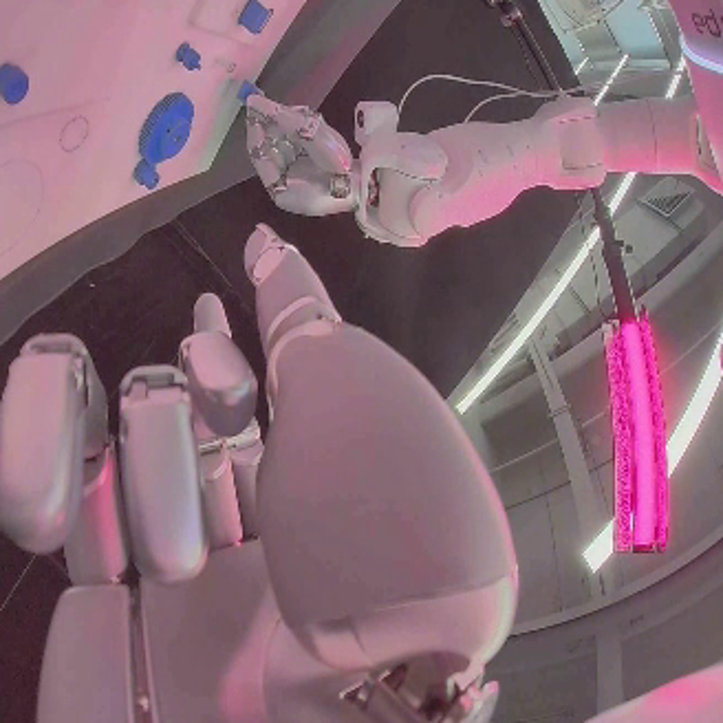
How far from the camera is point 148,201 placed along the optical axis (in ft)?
0.889

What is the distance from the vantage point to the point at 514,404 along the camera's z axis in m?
2.891

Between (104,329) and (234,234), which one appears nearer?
(104,329)

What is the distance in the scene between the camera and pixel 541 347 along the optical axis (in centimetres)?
275.8

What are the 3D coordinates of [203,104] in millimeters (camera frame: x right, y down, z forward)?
(-154, -221, 237)

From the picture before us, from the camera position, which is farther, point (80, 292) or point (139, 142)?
point (80, 292)

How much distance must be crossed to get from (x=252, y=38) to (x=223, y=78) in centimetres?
4.6

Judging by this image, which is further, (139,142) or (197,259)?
(197,259)

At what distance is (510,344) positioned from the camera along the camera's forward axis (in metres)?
2.496

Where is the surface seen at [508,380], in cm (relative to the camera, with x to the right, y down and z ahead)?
(151.8, 15.0, 292.9)

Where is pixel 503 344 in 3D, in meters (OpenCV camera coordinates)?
(1.307, -0.118, 2.611)

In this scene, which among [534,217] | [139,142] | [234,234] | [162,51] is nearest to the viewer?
[162,51]

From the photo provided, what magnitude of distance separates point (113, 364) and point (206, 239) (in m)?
0.429

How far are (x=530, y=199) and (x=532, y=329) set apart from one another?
57.35 inches

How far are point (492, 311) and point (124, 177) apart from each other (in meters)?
1.429

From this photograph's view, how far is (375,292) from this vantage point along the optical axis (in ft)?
4.033

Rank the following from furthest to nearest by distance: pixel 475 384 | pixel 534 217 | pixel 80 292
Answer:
pixel 475 384
pixel 534 217
pixel 80 292

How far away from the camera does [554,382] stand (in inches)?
96.22

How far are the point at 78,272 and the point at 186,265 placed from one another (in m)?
0.644

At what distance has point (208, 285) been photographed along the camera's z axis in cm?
83.5

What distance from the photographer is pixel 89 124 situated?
4.61 inches

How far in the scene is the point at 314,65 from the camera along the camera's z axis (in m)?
0.419

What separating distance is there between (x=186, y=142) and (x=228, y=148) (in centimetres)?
16.8
